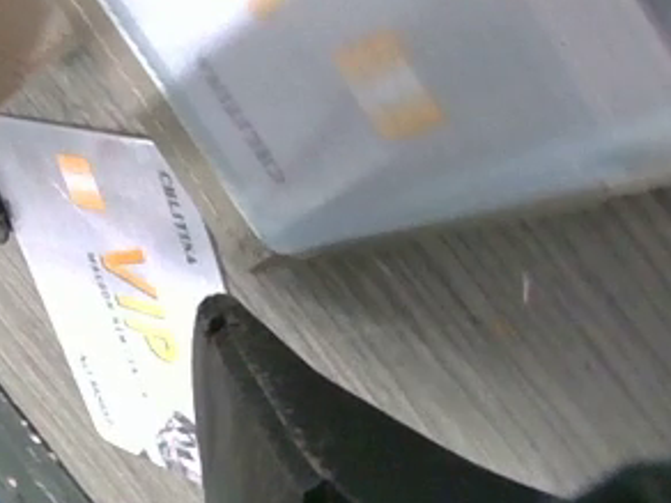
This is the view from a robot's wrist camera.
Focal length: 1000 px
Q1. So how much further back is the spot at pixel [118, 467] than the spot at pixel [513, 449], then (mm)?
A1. 82

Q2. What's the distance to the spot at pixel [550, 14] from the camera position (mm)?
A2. 91

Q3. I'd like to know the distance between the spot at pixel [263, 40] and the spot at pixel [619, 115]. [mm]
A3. 37

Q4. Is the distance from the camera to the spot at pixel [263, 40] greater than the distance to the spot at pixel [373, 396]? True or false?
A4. false

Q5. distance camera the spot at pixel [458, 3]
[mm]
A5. 95

